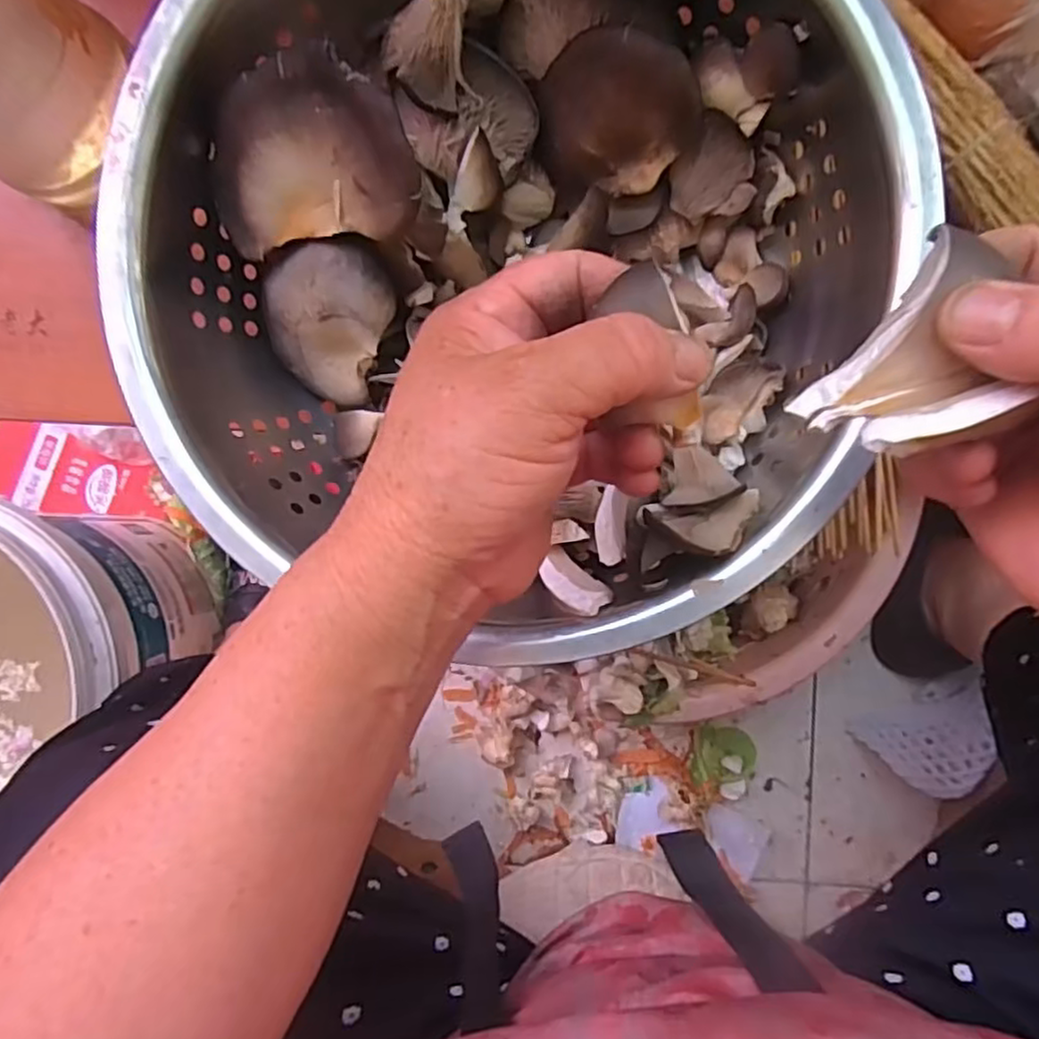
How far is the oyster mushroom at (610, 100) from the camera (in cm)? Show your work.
Edge pixels: (619, 25), (619, 195)
Physical size ≈ 8.5 cm
Apparent size = 195 − 25 = 170 px
Focal length ≈ 690 px
Depth = focal length × physical size / apparent size = 690 × 8.5 / 170 = 34.5 cm
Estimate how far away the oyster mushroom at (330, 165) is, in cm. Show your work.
Edge pixels: (317, 43), (317, 238)
Physical size ≈ 8.9 cm
Apparent size = 238 − 43 = 195 px
Depth = focal length × physical size / apparent size = 690 × 8.9 / 195 = 31.5 cm
